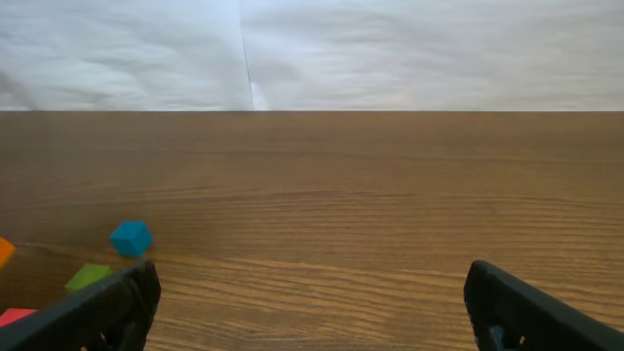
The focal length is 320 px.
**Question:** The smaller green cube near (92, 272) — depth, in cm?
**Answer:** about 28.8 centimeters

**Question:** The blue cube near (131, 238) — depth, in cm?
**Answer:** about 33.0 centimeters

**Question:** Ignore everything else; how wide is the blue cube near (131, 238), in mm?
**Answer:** about 41 millimeters

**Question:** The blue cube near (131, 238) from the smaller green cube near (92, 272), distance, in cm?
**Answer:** about 5.0 centimeters

